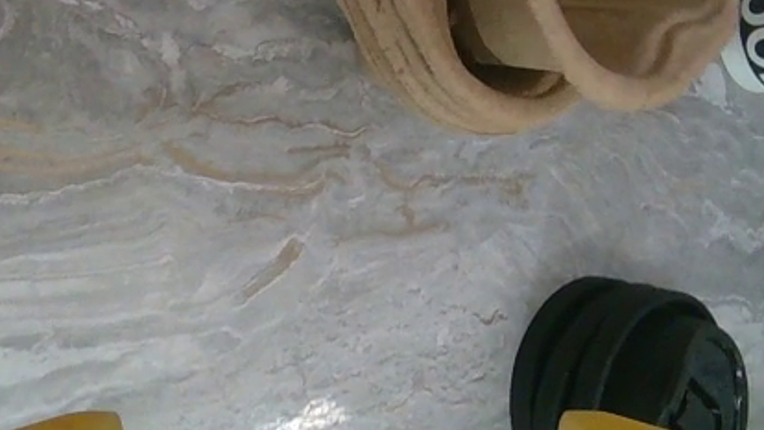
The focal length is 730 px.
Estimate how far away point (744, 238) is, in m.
0.348
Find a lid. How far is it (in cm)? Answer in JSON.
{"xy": [630, 373], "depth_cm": 24.1}
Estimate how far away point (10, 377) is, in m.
0.183
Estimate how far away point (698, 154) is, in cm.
33.2
